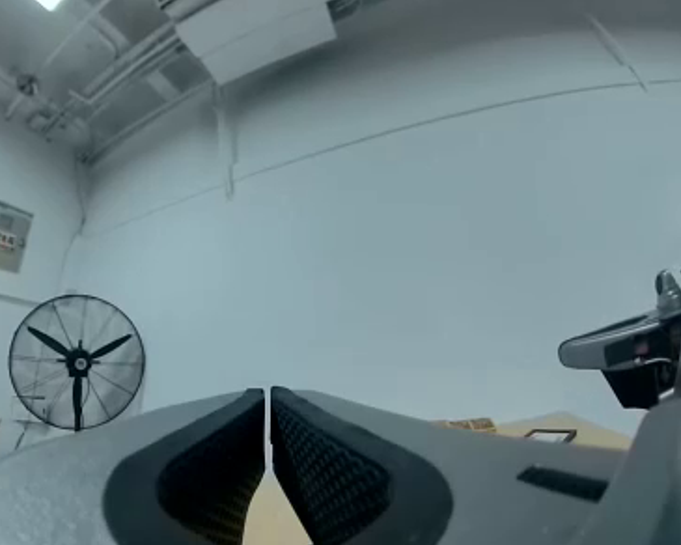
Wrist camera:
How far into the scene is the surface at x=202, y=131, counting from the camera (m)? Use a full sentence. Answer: Seen from the camera, the surface at x=202, y=131 lies at a depth of 1.702 m.
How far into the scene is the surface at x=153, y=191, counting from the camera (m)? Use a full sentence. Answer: Seen from the camera, the surface at x=153, y=191 lies at a depth of 1.671 m.
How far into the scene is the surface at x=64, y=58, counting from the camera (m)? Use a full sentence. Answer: Seen from the camera, the surface at x=64, y=58 lies at a depth of 1.087 m.
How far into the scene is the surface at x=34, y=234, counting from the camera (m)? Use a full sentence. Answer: Seen from the camera, the surface at x=34, y=234 lies at a depth of 1.389 m.
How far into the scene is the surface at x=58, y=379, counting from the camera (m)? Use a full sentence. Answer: Seen from the camera, the surface at x=58, y=379 lies at a depth of 0.955 m.
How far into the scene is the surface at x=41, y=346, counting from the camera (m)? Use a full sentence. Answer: Seen from the camera, the surface at x=41, y=346 lies at a depth of 0.898 m.
